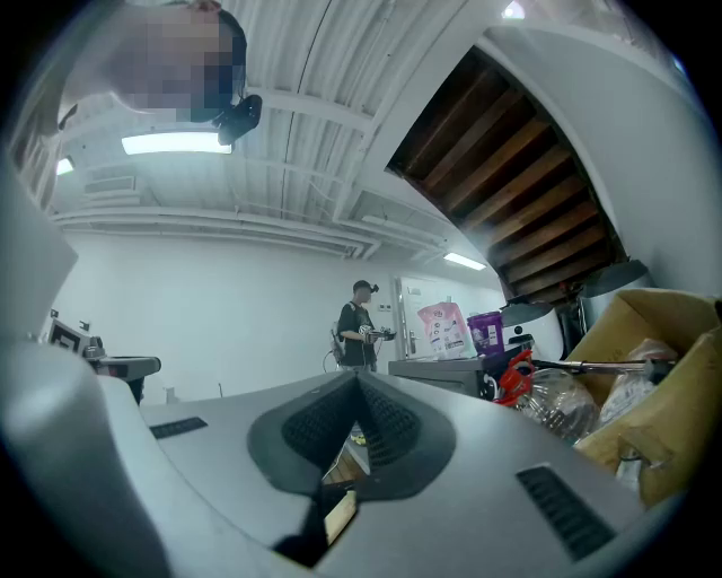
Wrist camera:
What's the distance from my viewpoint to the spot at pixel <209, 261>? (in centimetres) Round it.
182 cm
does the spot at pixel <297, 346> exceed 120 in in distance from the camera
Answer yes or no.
no
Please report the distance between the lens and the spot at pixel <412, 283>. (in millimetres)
2832 mm
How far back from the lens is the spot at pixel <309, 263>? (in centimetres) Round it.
234 cm
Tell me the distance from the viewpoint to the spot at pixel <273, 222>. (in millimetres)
1793 mm
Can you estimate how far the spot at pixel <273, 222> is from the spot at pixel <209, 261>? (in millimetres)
1079 mm
